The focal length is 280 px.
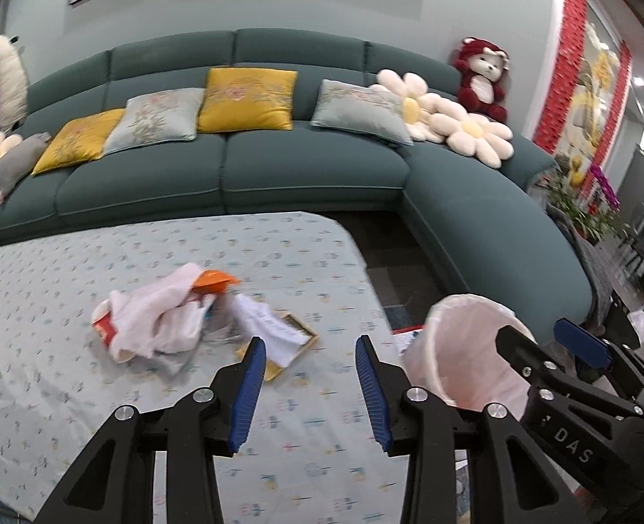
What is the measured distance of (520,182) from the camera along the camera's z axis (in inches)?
45.58

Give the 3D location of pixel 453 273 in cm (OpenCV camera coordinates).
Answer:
(38.6, 3.0, 74.6)

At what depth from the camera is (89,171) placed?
72.3cm

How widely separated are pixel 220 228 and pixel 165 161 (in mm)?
539

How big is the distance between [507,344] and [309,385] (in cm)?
24.0

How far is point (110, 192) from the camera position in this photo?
722 millimetres

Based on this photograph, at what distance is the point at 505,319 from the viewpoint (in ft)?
1.330

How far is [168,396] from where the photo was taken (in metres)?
0.262

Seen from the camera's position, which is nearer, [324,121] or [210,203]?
[210,203]

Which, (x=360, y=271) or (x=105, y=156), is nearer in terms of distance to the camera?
(x=360, y=271)

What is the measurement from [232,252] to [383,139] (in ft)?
3.008

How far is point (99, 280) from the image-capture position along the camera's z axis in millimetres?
362

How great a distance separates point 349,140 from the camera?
1.015 metres

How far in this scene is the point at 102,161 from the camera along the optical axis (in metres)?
0.765

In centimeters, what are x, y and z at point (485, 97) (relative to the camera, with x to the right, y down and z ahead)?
(110.3, -110.2, 135.4)

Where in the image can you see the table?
[62, 405]

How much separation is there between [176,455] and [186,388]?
0.277 meters

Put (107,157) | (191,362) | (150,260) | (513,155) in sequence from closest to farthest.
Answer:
(191,362), (150,260), (107,157), (513,155)
